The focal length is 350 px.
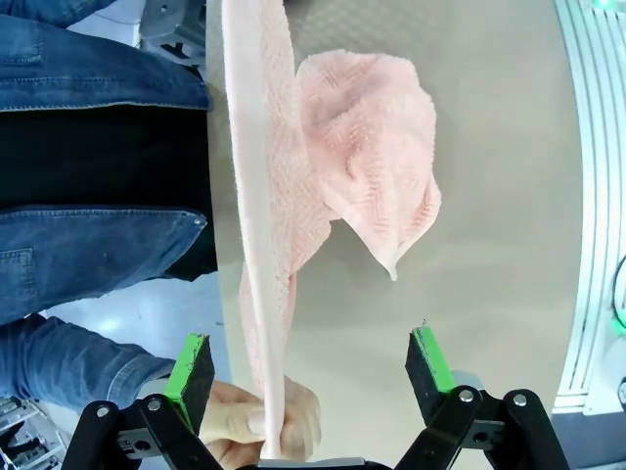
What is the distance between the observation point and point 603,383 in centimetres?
51.0

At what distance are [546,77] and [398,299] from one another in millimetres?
401

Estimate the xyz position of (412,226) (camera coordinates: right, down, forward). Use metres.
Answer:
(0.143, -0.020, 0.491)

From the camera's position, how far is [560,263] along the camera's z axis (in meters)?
0.42

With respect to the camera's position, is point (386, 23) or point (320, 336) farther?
point (320, 336)

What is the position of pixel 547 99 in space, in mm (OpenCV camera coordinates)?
(333, -200, 396)

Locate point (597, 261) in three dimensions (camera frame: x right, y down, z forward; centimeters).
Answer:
(54.0, 4.0, 51.6)

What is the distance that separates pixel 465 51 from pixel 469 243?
11.00 inches

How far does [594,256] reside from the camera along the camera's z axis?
1.696ft

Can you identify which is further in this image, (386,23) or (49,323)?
(386,23)

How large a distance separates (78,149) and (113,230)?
0.12 metres

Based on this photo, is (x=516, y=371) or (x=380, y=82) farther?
(x=516, y=371)

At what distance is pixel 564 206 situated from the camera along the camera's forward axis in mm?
412

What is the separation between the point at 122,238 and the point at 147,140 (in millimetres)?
144

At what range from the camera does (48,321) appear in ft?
1.19

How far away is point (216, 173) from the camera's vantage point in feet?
1.97

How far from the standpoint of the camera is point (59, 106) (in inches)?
12.79

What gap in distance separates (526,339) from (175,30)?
1469 millimetres

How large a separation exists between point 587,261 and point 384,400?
458 mm

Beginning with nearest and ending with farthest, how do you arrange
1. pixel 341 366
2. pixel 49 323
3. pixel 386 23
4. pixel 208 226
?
pixel 49 323, pixel 386 23, pixel 341 366, pixel 208 226

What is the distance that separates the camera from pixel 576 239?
1.347 ft

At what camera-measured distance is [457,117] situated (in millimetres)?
450

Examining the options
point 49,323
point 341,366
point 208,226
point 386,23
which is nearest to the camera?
point 49,323
